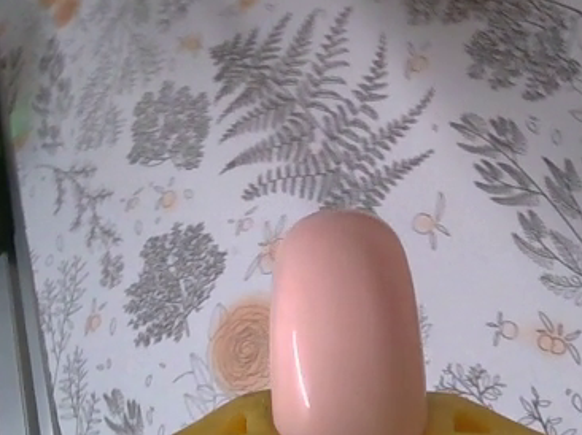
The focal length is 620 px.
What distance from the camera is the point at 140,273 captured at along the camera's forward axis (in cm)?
31.6

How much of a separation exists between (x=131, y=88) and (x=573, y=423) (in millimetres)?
300

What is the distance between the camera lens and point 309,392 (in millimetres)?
75

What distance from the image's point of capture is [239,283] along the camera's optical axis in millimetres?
277

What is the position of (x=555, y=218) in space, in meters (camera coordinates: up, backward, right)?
(0.000, -0.206, 0.091)

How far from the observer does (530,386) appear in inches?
7.61

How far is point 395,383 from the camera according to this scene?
7.4cm

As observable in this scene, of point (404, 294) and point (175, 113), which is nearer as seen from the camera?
point (404, 294)

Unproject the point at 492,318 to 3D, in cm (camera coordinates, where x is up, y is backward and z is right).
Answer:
(-3.4, -20.7, 6.8)

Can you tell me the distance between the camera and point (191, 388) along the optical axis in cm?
27.3

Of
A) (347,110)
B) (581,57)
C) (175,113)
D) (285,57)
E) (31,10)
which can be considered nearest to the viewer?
(581,57)

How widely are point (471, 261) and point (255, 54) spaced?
6.60 inches

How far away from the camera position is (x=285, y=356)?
79 millimetres

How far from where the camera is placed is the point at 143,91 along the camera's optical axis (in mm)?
369

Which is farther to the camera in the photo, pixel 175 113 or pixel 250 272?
pixel 175 113

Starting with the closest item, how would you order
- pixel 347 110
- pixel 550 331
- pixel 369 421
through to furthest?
pixel 369 421 < pixel 550 331 < pixel 347 110

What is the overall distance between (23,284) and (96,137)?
95 mm

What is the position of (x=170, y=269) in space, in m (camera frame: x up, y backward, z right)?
(-0.025, -0.305, -0.057)

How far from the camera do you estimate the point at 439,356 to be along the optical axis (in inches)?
8.43

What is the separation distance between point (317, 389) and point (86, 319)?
0.908 feet

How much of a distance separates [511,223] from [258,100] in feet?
0.482

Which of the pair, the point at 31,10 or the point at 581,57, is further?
the point at 31,10

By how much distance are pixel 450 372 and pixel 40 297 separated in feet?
0.796
